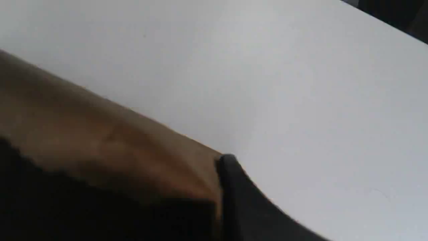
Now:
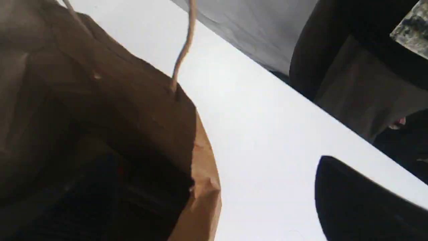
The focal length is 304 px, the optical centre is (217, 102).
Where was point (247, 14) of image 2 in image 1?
out of view
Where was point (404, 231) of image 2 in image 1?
on the gripper
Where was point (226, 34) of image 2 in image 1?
out of view
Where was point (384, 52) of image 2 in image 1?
out of view
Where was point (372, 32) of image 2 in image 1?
out of view
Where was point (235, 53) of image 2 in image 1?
out of view
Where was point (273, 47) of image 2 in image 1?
out of view
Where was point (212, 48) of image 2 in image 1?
out of view
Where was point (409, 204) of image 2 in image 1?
on the gripper
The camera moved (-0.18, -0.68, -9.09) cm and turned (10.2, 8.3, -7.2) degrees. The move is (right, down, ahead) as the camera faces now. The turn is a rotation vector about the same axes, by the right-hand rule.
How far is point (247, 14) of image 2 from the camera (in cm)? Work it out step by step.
In image 1: out of view, so can't triangulate
Depth ~ 146.5 cm
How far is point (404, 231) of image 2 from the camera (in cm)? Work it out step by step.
In image 1: it moves with the camera, so can't triangulate
Depth ~ 6.8 cm
